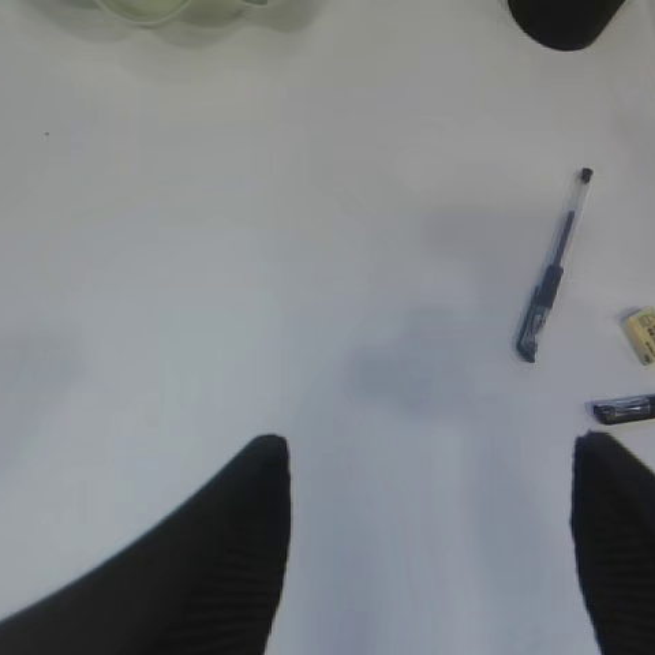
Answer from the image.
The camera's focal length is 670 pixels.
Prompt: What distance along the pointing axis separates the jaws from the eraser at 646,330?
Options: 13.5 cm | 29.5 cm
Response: 29.5 cm

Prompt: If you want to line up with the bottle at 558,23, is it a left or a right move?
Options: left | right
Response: right

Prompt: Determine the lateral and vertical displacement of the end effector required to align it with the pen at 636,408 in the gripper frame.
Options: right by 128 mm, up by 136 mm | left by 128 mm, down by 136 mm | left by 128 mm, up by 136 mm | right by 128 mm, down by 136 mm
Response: right by 128 mm, down by 136 mm

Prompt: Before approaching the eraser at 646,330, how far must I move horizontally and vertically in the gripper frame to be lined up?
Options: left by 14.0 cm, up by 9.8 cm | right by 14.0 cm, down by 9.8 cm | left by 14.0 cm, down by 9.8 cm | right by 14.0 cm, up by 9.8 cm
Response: right by 14.0 cm, down by 9.8 cm

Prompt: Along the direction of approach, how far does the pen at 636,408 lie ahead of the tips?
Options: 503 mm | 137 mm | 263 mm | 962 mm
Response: 263 mm

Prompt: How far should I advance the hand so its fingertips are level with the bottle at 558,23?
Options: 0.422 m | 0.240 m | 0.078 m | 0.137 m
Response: 0.422 m

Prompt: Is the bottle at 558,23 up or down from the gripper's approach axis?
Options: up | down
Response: up

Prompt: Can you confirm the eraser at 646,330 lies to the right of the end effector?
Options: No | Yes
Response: Yes

